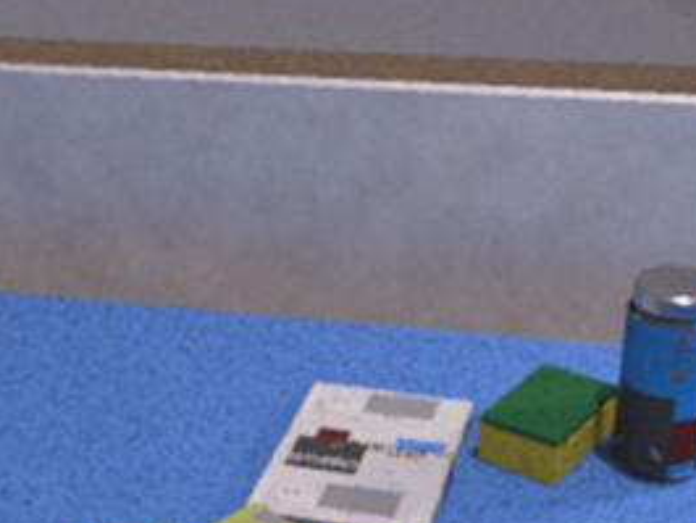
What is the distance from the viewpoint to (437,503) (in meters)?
0.864

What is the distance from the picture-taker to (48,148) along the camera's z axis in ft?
4.040

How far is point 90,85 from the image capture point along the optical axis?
1.199 meters

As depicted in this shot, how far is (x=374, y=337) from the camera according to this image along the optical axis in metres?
1.113

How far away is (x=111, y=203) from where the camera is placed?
48.88 inches

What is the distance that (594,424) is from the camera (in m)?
0.943

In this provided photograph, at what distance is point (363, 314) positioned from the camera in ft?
4.062
